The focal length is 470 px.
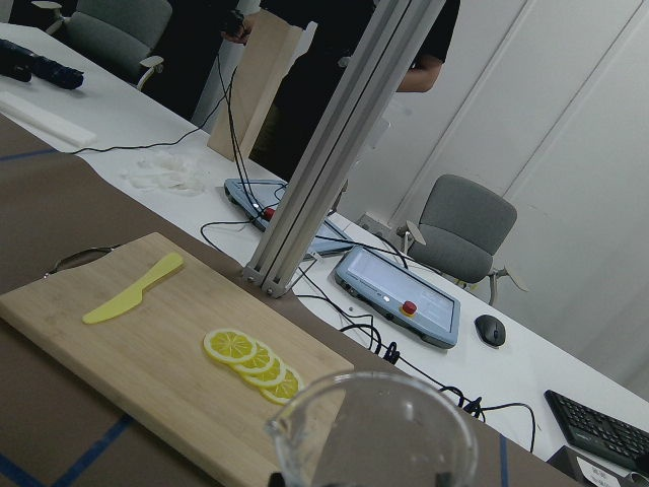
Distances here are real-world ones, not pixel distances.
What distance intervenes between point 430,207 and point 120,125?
1.345m

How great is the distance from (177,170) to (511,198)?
1.852m

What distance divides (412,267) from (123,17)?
208.7 centimetres

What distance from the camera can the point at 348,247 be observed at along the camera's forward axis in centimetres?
112.8

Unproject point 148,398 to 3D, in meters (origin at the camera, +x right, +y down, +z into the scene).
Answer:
(-0.161, 0.142, 0.426)

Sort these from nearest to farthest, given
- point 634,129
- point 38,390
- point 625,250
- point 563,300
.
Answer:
point 38,390 → point 634,129 → point 625,250 → point 563,300

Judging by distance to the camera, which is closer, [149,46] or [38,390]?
[38,390]

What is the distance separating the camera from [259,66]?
1.223 metres

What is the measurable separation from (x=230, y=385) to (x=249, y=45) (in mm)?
984

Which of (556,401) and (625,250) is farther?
(625,250)

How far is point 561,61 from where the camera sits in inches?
83.84

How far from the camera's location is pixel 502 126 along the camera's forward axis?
228.8 centimetres

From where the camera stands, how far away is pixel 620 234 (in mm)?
2300

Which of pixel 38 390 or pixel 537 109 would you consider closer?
pixel 38 390

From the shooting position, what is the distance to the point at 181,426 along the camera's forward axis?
41.8 centimetres

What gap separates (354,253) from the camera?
1.115 meters

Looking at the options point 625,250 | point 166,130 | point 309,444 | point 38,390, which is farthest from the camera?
point 625,250

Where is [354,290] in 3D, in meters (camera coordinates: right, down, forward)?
(0.060, 0.103, 0.990)

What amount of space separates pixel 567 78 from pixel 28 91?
6.969 ft

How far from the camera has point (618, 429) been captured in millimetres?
1022

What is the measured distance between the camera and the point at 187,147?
1256 millimetres

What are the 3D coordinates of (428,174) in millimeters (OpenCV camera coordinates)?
(539, -357, 2465)

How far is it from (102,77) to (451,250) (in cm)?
150.8
